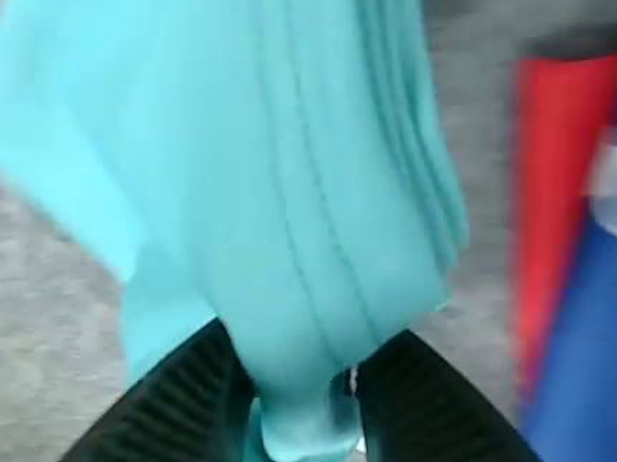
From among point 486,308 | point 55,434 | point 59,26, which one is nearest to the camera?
point 59,26

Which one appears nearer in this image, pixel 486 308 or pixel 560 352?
pixel 560 352

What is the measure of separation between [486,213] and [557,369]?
0.056m

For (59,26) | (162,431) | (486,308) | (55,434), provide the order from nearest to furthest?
(162,431), (59,26), (486,308), (55,434)

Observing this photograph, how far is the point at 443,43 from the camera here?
20.0 centimetres

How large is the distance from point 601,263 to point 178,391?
132mm

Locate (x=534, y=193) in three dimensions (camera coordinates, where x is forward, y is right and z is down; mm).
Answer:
(198, 70, -12)

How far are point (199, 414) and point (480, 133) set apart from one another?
0.466ft

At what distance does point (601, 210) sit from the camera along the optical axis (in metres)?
0.184

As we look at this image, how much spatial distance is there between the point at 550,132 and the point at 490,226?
1.69 inches

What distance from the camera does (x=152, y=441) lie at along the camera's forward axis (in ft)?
0.308

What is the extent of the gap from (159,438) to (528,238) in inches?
5.83

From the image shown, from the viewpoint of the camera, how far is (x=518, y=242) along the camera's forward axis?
21.5 cm

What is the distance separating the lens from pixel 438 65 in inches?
7.95

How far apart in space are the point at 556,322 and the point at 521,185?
0.147ft

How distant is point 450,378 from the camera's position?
10.7 cm

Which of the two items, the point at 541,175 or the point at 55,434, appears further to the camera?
the point at 55,434

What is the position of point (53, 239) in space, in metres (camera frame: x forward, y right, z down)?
(0.245, -0.093, 0.003)

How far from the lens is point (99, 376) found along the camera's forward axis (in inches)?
10.60

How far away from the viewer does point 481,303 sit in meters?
0.232

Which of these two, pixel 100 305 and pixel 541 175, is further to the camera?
pixel 100 305

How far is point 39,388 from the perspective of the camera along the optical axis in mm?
276

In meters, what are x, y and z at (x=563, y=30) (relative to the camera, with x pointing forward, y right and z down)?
(0.194, 0.077, -0.061)
